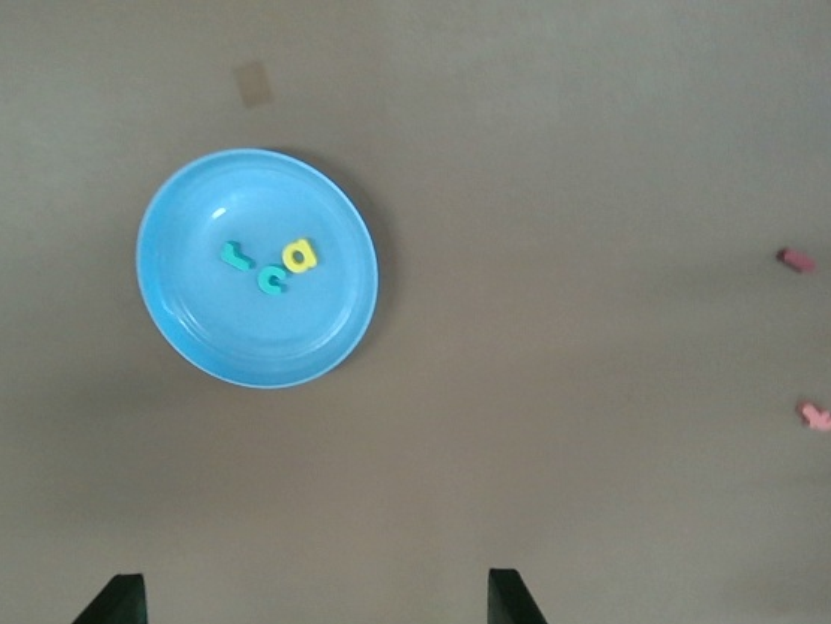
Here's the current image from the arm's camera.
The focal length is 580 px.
[request] Going 15cm along the direction the fingers point: short of the bright blue round plate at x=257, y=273 still?
[reply] yes
[request] lateral/vertical alignment correction for the bright blue round plate
[reply] left 7.4cm, up 11.1cm
